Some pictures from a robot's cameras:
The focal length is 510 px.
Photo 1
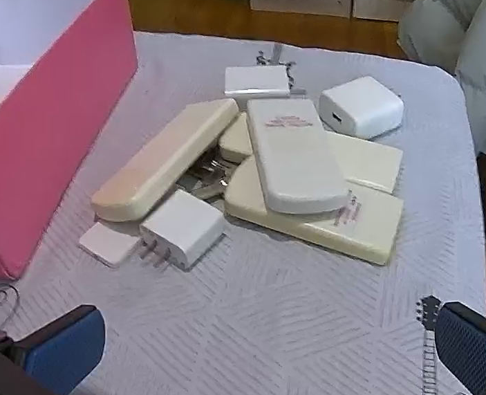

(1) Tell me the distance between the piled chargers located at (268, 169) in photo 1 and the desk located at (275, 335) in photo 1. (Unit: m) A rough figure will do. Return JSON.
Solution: {"result_m": 0.11}
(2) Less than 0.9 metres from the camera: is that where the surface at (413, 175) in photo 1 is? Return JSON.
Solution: {"result": true}
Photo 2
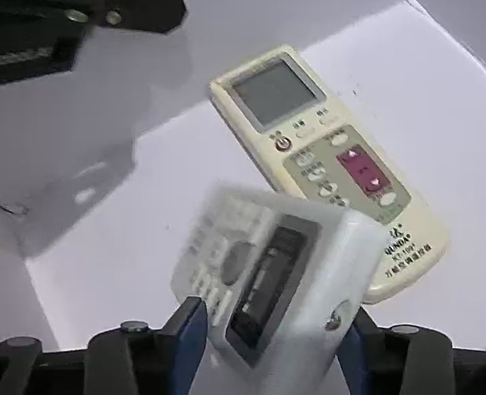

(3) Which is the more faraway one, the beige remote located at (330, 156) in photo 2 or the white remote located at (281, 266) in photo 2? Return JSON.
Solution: {"result": "beige remote"}
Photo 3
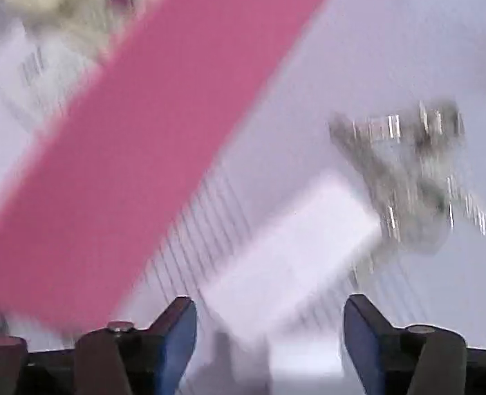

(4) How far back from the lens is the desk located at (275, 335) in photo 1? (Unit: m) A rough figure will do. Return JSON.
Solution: {"result_m": 0.30}
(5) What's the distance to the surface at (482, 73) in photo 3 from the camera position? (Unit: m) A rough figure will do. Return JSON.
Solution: {"result_m": 0.25}
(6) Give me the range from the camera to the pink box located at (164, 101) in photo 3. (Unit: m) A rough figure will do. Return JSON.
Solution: {"result_m": 0.20}
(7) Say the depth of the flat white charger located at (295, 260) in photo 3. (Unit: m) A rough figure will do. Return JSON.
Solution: {"result_m": 0.24}
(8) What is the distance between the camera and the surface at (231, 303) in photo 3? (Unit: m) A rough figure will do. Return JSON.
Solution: {"result_m": 0.24}
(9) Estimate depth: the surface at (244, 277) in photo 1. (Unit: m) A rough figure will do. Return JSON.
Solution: {"result_m": 0.34}
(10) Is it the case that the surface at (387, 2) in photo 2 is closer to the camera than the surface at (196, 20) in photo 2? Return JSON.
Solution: {"result": false}
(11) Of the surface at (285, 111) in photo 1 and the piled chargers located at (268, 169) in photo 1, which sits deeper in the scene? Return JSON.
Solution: {"result": "surface at (285, 111) in photo 1"}
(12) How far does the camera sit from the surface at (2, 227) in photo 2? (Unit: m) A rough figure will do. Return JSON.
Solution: {"result_m": 0.24}
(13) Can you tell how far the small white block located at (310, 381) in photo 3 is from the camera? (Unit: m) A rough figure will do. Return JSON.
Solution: {"result_m": 0.21}
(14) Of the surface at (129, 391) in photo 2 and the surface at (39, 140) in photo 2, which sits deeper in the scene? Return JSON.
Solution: {"result": "surface at (39, 140) in photo 2"}
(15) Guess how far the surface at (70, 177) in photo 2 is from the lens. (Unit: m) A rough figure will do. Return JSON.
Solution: {"result_m": 0.27}
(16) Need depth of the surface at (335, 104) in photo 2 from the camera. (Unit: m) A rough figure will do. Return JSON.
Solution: {"result_m": 0.26}
